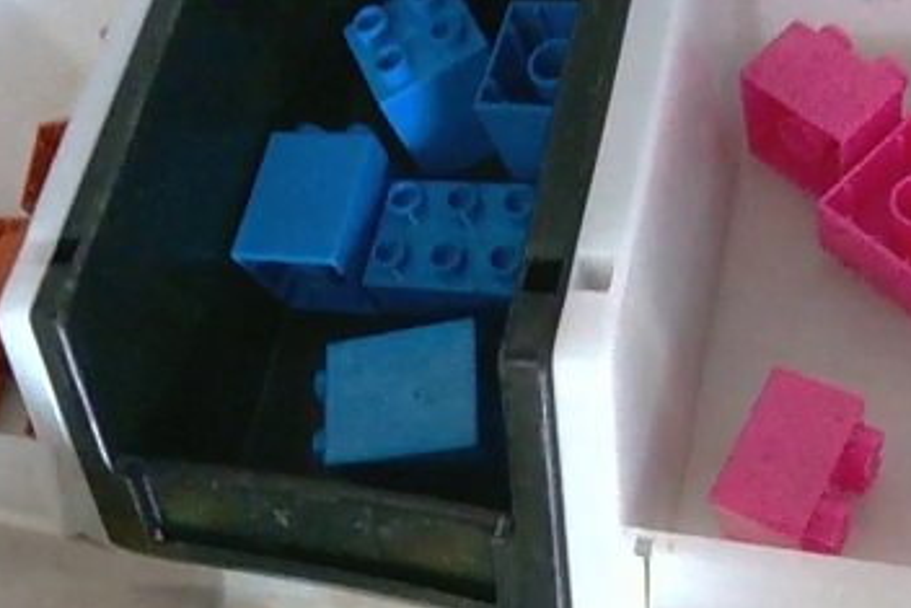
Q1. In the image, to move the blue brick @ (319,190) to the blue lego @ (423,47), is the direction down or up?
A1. up

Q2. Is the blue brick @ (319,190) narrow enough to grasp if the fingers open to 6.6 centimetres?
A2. Yes.

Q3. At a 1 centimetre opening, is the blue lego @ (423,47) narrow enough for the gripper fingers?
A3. No.

